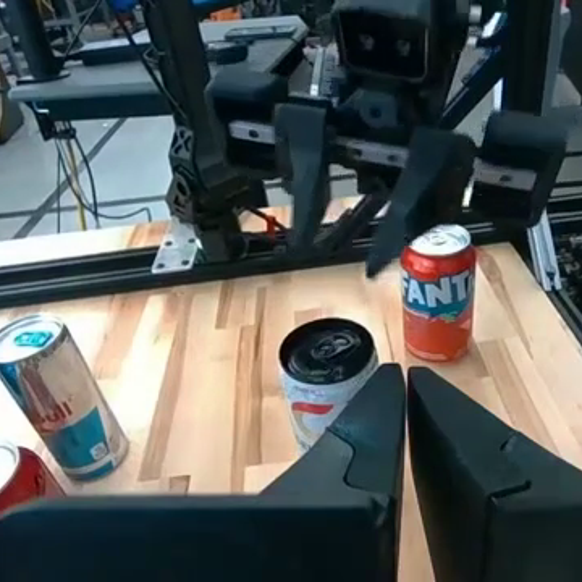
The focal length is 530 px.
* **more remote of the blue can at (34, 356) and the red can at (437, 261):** the red can
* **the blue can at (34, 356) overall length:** 14.0 centimetres
